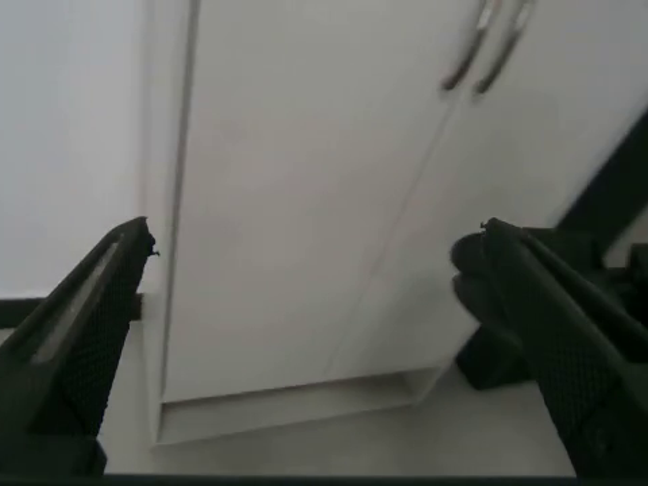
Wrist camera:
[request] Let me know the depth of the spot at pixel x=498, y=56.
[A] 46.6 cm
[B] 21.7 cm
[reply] A
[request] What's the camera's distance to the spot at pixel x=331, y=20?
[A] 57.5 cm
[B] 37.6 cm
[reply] B
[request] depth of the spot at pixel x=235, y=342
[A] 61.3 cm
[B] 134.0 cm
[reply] A
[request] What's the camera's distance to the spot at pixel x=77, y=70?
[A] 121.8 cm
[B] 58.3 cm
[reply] B
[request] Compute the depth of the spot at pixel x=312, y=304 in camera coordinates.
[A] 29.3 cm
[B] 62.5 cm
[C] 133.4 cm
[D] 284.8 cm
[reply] B
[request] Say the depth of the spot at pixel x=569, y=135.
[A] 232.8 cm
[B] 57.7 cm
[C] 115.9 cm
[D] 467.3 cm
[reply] B
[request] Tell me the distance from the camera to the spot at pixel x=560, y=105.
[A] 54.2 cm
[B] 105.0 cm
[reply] A
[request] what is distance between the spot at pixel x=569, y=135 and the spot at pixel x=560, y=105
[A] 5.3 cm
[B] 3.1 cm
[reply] A
